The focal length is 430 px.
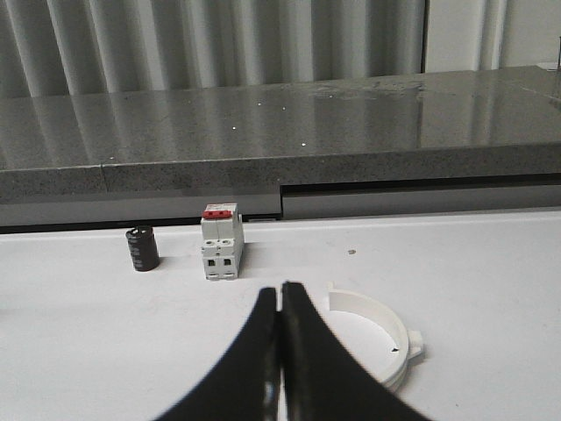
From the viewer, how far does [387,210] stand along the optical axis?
0.591 meters

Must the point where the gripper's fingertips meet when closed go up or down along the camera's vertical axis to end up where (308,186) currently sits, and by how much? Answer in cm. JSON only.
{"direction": "up", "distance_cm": 5.1}

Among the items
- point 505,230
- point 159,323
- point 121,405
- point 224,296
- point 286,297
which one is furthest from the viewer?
point 505,230

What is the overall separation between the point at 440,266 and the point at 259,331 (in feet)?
1.403

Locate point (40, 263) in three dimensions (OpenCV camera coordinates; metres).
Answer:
(-0.292, 0.078, 0.537)

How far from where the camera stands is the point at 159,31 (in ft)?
3.508

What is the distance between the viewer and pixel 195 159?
1.850 feet

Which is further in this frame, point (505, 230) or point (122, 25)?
point (122, 25)

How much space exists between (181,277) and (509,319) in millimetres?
332

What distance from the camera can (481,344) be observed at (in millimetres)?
364

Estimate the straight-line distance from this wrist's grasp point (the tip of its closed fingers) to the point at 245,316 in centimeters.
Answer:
31.4

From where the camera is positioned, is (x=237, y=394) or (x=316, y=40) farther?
(x=316, y=40)

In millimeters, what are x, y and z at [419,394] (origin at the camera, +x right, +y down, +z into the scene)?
(105, 144, 323)

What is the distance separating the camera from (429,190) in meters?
0.575

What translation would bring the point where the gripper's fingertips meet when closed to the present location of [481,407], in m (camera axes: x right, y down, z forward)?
(0.142, 0.115, 0.192)

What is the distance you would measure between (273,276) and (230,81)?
78.2 cm

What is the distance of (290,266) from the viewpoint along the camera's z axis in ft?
1.617

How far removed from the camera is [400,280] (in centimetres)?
45.4

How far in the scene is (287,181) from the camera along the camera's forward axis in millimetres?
561

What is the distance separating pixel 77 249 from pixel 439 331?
444 mm

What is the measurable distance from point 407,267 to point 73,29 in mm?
1035

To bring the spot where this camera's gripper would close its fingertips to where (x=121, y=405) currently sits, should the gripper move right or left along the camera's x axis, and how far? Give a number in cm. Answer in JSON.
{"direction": "left", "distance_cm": 12.2}

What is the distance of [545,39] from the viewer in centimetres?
108.0

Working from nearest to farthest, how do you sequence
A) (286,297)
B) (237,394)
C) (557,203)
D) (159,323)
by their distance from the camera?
(237,394)
(286,297)
(159,323)
(557,203)

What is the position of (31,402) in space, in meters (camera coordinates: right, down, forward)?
(-0.193, 0.158, 0.341)

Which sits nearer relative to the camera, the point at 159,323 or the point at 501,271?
the point at 159,323

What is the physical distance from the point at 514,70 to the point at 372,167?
721 millimetres
